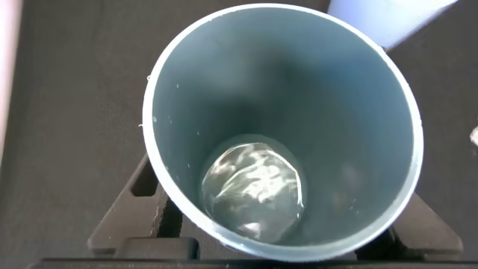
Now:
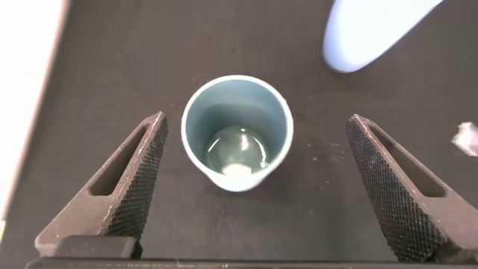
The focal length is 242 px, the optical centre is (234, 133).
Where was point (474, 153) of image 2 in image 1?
out of view
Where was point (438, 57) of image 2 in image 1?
[457, 40]
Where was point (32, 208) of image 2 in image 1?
[14, 244]
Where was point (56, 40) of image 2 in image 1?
[15, 43]
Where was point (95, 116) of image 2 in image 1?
[73, 134]
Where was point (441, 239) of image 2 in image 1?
on the gripper
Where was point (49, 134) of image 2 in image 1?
[23, 158]
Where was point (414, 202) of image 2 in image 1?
on the gripper
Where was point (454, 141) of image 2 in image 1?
[472, 137]
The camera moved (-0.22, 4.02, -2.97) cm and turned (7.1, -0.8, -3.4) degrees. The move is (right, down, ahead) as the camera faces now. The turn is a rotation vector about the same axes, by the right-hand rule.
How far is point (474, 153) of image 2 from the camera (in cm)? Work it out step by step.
Match in image 1: out of view, so can't triangulate
Depth ≈ 24.9 cm
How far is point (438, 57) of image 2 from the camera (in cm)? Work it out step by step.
Match in image 1: (457, 40)
Lens distortion: small
Without the rotation = (457, 40) rotated by (-7.1, 0.8, 3.4) degrees = (459, 85)
Disparity in y = 85 - 57 = 28 px
Pixels from centre = 85 - 133 = -48 px
Depth = (focal length · move down - pixels from centre · move ahead) / disparity = (242 · 4.02 - (-48) · (-2.97)) / 28 = (972.84 - 142.56) / 28 = 830.28 / 28 = 29.7 cm
